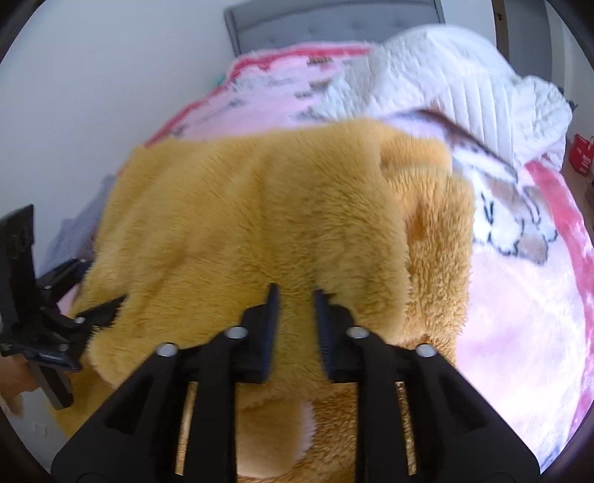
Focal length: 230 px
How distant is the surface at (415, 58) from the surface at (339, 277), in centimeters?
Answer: Around 36.6 centimeters.
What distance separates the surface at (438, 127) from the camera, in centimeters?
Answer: Looks like 30.9 centimeters.
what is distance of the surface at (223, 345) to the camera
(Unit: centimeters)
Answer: 6.6 centimeters or so.
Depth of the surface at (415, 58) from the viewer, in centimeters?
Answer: Depth: 23.8 centimeters.
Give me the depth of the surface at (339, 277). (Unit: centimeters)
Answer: It's roughly 10.2 centimeters from the lens.
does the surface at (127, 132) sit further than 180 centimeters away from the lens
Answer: Nope
